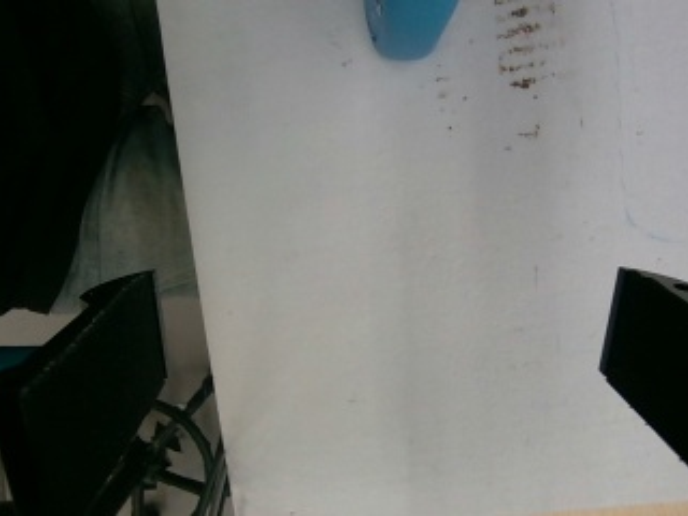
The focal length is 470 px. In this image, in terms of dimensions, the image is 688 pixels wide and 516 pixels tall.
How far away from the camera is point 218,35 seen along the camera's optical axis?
1.023 feet

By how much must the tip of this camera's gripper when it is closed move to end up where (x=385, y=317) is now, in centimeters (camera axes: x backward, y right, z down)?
(-22.0, 2.3, 3.5)

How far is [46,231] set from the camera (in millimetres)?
402

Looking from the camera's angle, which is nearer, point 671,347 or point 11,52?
point 671,347

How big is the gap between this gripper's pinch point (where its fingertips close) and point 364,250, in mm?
215

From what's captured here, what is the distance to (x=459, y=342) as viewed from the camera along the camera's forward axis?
33.4 centimetres

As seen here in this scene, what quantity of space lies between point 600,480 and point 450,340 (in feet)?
0.506

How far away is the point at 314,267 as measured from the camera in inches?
12.95

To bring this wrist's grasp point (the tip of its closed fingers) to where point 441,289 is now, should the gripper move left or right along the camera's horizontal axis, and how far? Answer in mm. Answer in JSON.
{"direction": "right", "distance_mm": 62}

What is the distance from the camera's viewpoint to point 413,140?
0.318 metres

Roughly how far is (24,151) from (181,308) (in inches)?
26.86

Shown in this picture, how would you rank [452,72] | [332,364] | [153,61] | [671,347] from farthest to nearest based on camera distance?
1. [153,61]
2. [332,364]
3. [452,72]
4. [671,347]

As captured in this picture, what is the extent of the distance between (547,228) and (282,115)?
0.197 m

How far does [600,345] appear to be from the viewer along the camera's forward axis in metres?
0.333

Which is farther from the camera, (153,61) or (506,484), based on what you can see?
(153,61)

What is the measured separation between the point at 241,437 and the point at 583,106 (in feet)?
1.096

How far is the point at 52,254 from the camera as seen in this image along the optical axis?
417mm

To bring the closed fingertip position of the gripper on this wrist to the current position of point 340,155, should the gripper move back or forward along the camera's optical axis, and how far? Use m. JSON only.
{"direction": "forward", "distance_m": 0.207}

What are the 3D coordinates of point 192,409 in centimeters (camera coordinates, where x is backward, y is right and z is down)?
(-91.7, -30.1, 30.0)

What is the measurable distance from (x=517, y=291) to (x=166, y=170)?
32.9cm

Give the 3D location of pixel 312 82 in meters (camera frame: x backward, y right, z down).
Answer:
(-0.314, -0.021, -0.118)

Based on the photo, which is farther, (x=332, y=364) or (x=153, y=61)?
(x=153, y=61)

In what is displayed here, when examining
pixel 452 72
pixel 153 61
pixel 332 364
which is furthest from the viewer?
pixel 153 61

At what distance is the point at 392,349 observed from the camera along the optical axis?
1.100 ft

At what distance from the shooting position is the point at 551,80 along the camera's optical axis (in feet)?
1.025

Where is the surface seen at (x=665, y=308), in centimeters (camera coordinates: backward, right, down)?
(-8.4, 5.7, 0.9)

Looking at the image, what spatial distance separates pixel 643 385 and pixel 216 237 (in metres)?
0.282
